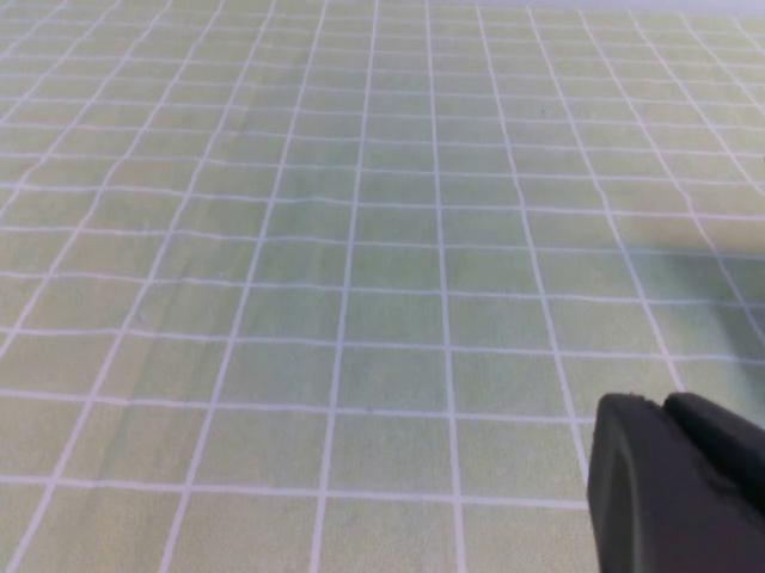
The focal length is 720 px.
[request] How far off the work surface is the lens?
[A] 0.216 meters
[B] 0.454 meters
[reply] [A] 0.216 meters
